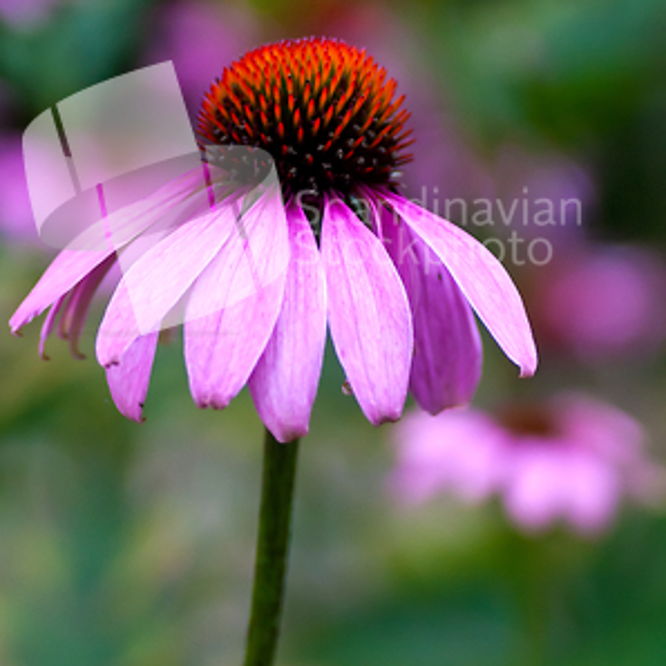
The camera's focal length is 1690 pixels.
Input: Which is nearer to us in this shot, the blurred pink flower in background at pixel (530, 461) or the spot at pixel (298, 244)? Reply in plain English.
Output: Between the blurred pink flower in background at pixel (530, 461) and the spot at pixel (298, 244), the one that comes first in depth is the spot at pixel (298, 244).
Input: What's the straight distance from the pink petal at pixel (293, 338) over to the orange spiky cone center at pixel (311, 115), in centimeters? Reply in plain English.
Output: The pink petal at pixel (293, 338) and the orange spiky cone center at pixel (311, 115) are 6.5 cm apart.
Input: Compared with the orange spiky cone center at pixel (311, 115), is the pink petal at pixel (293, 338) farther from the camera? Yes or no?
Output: No.
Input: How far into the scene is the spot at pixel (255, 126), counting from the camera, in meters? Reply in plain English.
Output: In camera coordinates, the spot at pixel (255, 126) has a depth of 0.300 m.
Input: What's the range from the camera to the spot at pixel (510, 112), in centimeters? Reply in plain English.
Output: The spot at pixel (510, 112) has a depth from the camera of 61.2 cm.
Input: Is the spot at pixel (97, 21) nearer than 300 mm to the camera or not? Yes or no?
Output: No.
